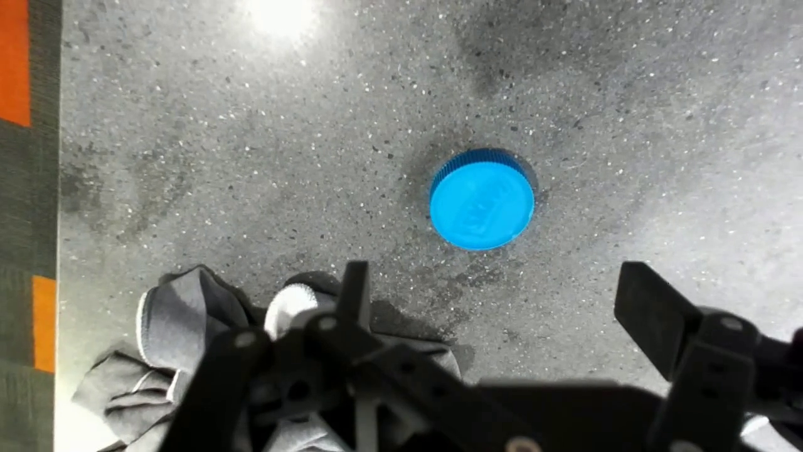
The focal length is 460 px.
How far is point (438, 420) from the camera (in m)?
0.077
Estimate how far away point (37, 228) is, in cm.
122.1
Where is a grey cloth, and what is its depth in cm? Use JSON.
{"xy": [182, 320], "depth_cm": 34.8}
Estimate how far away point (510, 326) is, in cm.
40.4
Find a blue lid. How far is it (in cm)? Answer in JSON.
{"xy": [482, 204], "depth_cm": 31.5}
